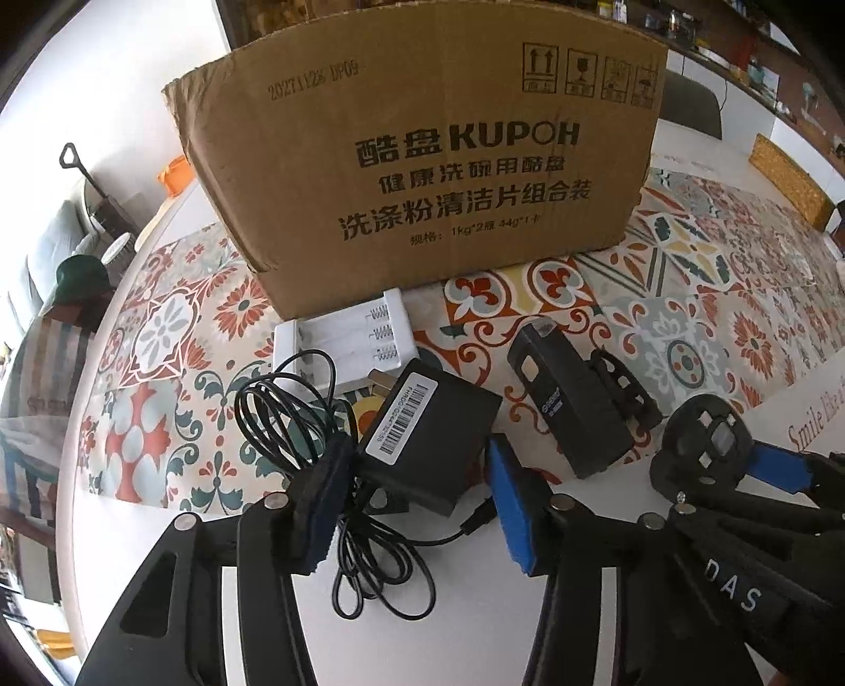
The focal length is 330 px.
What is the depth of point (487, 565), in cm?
11.3
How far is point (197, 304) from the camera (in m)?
0.22
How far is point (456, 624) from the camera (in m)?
0.10
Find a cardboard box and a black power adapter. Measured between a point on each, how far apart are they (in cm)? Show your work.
Cardboard box: pixel (371, 151), depth ≈ 10.9 cm
Black power adapter: pixel (421, 448), depth ≈ 11.4 cm
Offset in the image plane ≈ 11.7 cm
Depth offset = 11.4 − 10.9 = 0.5 cm
Distance = √(offset in the image plane² + depth offset²) = √(11.7² + 0.5²) = 11.7 cm
